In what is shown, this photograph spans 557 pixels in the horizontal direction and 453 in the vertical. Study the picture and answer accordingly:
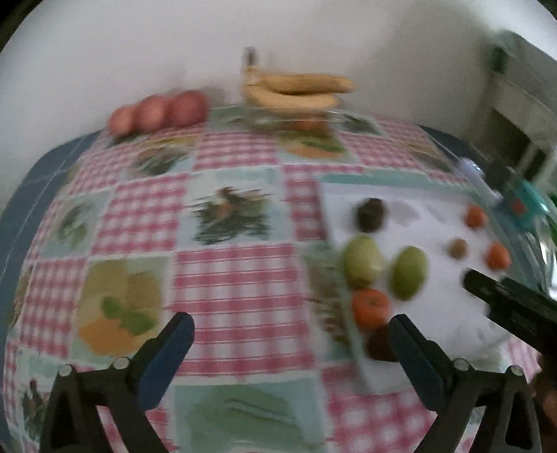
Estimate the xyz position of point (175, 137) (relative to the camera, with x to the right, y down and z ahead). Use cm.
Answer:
(-18.8, -16.4, 37.2)

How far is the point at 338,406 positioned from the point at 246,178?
0.27 metres

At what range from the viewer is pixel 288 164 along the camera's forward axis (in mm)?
316

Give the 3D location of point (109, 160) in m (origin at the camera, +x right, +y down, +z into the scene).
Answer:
(-0.307, -0.126, 0.330)

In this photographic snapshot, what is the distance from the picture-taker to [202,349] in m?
0.17

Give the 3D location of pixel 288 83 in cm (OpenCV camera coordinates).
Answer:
(1.5, -25.2, 35.3)

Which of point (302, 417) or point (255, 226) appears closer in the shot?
point (302, 417)

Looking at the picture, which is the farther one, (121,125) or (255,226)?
(121,125)

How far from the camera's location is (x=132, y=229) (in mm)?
240

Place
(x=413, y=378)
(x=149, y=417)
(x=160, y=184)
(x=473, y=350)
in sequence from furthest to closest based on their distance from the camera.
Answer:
(x=160, y=184) > (x=473, y=350) > (x=149, y=417) > (x=413, y=378)

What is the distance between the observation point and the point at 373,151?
0.36 metres

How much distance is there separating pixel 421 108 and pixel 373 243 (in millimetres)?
538

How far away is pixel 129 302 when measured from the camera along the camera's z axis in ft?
0.60

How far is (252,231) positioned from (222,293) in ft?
0.25

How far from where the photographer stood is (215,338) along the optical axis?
6.81 inches

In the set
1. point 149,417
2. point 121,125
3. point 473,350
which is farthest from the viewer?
point 121,125

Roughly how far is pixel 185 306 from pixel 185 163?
21.5cm

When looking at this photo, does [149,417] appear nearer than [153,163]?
Yes

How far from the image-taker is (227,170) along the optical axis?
1.000 ft

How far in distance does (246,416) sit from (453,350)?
20.6 centimetres

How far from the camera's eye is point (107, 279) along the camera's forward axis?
0.645ft

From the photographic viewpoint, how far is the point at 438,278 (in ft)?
0.70

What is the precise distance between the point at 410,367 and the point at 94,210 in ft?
1.24
